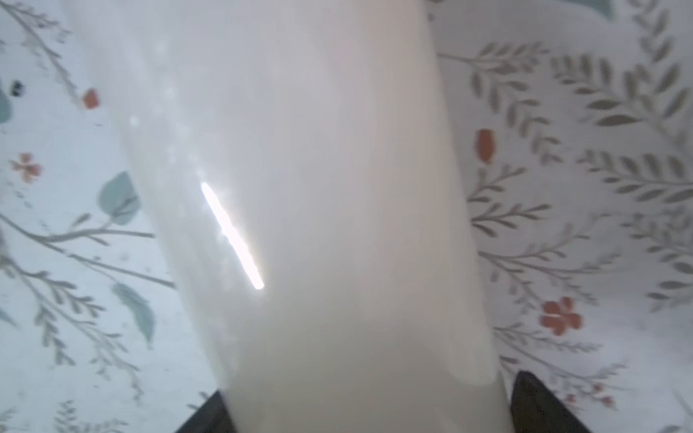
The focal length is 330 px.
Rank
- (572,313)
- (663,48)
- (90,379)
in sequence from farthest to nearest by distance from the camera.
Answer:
(90,379) > (572,313) > (663,48)

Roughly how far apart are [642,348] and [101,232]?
20.1cm

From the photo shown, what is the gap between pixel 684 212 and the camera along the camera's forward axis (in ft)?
0.31

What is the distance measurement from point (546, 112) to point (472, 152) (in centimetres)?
2.5

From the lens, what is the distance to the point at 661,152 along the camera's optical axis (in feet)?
0.30

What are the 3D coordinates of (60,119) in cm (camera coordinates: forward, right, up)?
(12.4, -9.7, 3.1)

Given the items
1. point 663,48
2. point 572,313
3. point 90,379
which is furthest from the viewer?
point 90,379

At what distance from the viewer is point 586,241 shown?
104 millimetres

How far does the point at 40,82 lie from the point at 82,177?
3.1 centimetres

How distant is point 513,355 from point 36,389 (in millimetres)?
199

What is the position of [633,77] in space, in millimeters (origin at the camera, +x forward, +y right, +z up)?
(89, 86, 39)

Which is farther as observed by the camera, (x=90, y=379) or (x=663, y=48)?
(x=90, y=379)

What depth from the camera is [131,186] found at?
12.7cm

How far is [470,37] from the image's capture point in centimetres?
9.5

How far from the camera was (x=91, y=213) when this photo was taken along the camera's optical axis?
13.2cm

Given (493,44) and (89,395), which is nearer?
(493,44)

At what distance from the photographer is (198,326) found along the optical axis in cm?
13.2

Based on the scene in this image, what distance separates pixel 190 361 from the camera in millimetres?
143

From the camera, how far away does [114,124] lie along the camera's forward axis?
0.397 ft

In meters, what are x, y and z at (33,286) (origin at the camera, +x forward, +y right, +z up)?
(0.145, -0.122, -0.025)

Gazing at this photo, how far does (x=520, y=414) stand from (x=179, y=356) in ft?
0.41

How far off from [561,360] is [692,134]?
3.22 inches

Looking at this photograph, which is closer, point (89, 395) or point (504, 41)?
point (504, 41)
